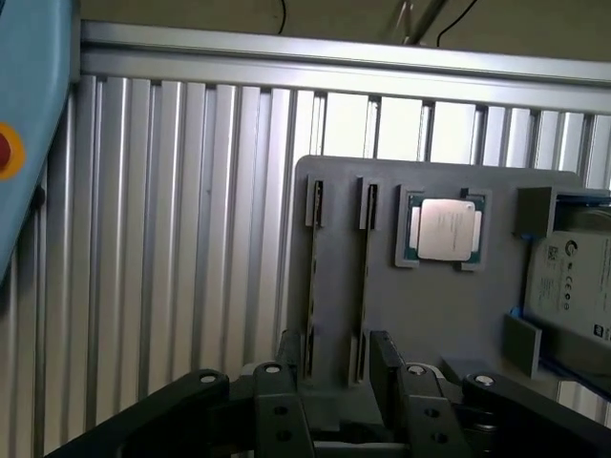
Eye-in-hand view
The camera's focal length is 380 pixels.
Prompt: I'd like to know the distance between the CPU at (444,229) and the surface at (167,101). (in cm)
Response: 21.8

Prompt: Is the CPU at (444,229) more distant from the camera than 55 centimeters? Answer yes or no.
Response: no

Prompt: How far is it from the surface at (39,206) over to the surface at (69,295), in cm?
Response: 7.0

